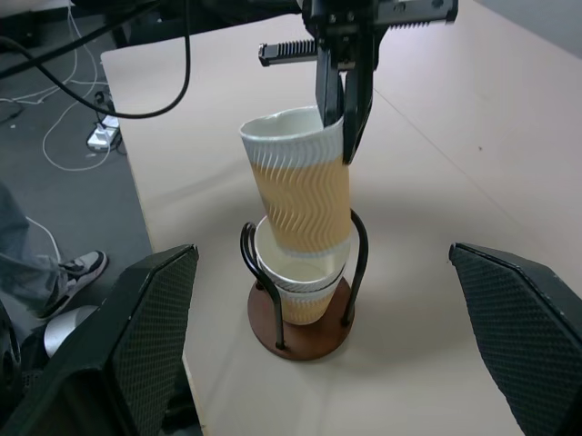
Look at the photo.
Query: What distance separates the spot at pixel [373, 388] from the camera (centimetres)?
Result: 30.5 centimetres, roughly.
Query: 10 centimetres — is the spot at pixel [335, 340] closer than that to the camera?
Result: No.
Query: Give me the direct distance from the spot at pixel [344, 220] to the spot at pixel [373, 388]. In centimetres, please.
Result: About 16.4 centimetres.
